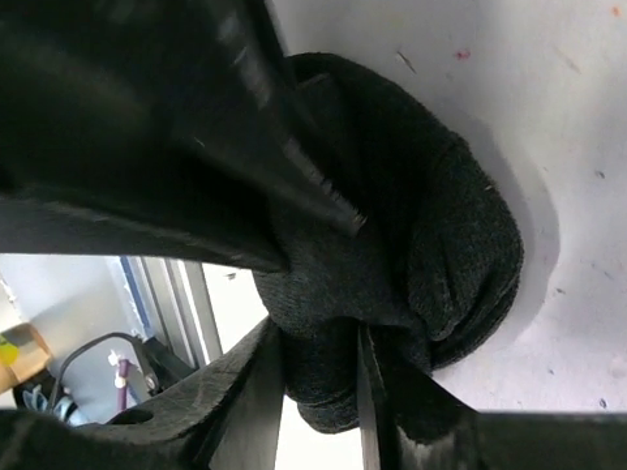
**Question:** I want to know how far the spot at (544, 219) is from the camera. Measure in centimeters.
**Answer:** 10.8

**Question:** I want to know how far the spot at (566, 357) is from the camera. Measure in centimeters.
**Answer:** 11.8

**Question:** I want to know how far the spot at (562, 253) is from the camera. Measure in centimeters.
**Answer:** 10.8

